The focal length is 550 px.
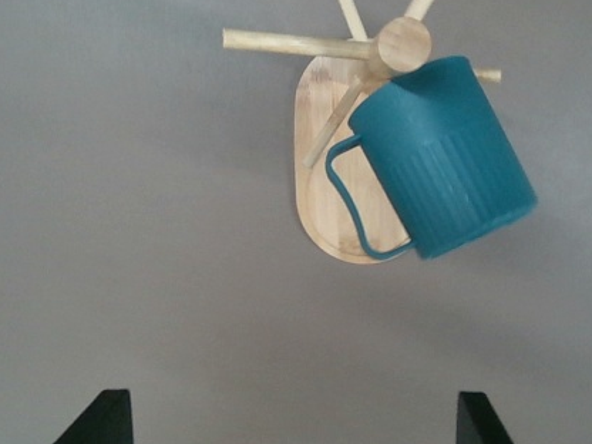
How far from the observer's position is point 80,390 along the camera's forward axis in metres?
0.606

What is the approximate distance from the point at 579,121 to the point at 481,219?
320mm

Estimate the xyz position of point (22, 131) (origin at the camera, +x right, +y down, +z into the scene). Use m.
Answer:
(-0.265, -0.088, 0.549)

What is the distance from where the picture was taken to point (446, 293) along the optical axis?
0.570 metres

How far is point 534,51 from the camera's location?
51.6cm

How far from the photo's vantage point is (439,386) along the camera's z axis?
23.33 inches

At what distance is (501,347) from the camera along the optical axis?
1.907 feet

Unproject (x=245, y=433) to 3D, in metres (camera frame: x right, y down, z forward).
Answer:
(-0.055, 0.232, 0.612)

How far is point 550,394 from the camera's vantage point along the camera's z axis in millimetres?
591

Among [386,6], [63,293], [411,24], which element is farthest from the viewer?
[63,293]

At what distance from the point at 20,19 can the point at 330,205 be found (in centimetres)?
34.0

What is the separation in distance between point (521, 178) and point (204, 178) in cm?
33.4

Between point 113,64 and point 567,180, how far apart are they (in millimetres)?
461

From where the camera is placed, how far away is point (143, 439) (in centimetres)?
61.6

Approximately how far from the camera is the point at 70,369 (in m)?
0.601

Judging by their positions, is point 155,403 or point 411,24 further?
point 155,403

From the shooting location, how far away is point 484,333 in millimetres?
578

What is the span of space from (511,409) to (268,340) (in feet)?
0.915

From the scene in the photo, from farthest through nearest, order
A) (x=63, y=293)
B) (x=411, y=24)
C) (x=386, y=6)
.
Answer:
(x=63, y=293), (x=386, y=6), (x=411, y=24)

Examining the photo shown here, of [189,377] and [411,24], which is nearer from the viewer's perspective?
[411,24]

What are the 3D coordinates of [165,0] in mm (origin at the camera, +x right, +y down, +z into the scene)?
(-121, -207, 519)

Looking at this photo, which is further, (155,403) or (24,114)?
(155,403)

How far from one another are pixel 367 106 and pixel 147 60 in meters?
0.300
